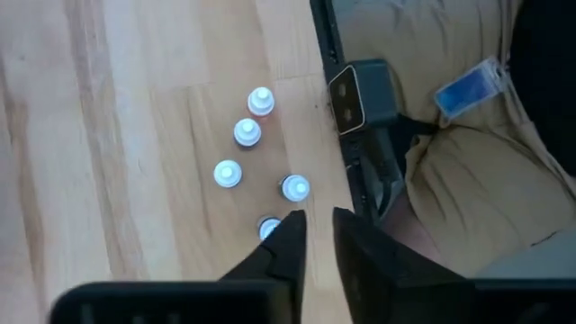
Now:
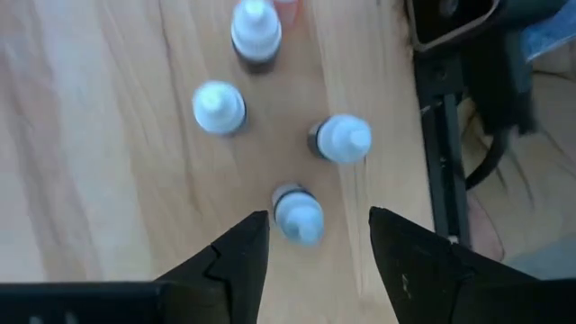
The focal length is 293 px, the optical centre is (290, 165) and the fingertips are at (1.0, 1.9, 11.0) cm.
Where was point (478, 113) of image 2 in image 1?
[374, 169]
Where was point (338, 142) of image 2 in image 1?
[291, 190]
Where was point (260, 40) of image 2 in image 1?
[250, 139]
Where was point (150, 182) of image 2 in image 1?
[181, 217]
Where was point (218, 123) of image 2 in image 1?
[228, 183]
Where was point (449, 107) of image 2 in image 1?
[364, 164]
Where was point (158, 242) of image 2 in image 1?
[185, 255]
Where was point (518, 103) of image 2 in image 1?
[388, 165]
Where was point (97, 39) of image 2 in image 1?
[151, 132]
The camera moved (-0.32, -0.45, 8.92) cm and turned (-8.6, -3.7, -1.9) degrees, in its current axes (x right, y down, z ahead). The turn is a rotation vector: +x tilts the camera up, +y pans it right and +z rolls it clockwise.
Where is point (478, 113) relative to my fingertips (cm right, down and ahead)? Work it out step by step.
Same point in image 1: (374, 169)
Lens distortion: small
With the camera's turn undone = (374, 169) rotated by (8.6, 3.7, 1.9) degrees = (396, 128)
Shift in x = 396 − 478 = -82 px
Pixels from centre = 396 − 290 = 106 px
Depth = (focal length × move right − pixels from centre × move ahead) / shift = (293 × (-0.32) − 106 × 8.92) / (-82) = (-93.76 − 945.52) / (-82) = -1039.28 / (-82) = 12.7 cm
Right of the camera ≈ 8.3 cm
Down from the camera ≈ -2.3 cm
From the fingertips = (right, down, depth) − fingertips = (8.3, -2.3, 12.7) − (1.0, 1.9, 11.0) = (7.3, -4.2, 1.7) cm
Between the fingers? no
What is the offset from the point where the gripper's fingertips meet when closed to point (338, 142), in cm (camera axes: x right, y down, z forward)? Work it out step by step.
Same point in image 1: (291, 190)
Lens distortion: small
With the camera's turn undone = (291, 190) rotated by (8.6, 3.7, 1.9) degrees = (310, 146)
Shift in x = 310 − 338 = -28 px
Pixels from centre = 310 − 290 = 20 px
Depth = (focal length × move right − pixels from centre × move ahead) / shift = (293 × (-0.32) − 20 × 8.92) / (-28) = (-93.76 − 178.4) / (-28) = -272.16 / (-28) = 9.7 cm
Right of the camera = (x − centre x) × depth / focal length = (338 − 290) × 9.7 / 293 = 1.6 cm
Down from the camera = (y − centre y) × depth / focal length = (142 − 165) × 9.7 / 293 = -0.8 cm
From the fingertips = (right, down, depth) − fingertips = (1.6, -0.8, 9.7) − (1.0, 1.9, 11.0) = (0.6, -2.7, -1.3) cm
Between the fingers? no
